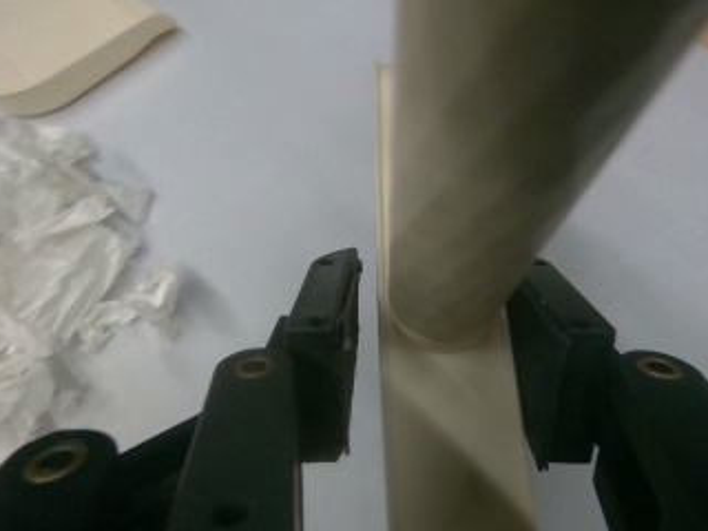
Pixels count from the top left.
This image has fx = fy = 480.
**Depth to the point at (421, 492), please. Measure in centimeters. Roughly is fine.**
7cm

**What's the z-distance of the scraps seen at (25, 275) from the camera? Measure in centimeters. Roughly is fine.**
19cm

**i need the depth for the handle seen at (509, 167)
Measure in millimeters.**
49mm

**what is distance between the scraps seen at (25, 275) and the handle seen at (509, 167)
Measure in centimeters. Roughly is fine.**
20cm

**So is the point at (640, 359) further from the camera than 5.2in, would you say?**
No

